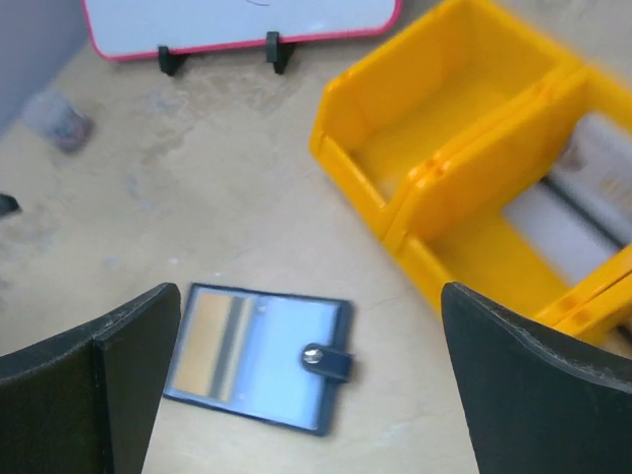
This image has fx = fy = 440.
(1) If I'm looking through this camera, how far away is the spot at pixel [298, 267]? Report lengths in centimeters. Round it.
Solution: Roughly 39 cm.
(2) The spot at pixel [530, 463] — depth? Report lengths in centimeters. Round it.
Solution: Roughly 9 cm.
(3) I'd like the distance from the camera to the spot at pixel [145, 35]. Report lengths in centimeters. Round it.
Solution: Roughly 55 cm.
(4) How far does the spot at pixel [516, 161] lie from the point of view of this shot? Report lengths in centimeters. Round it.
Solution: Roughly 31 cm.
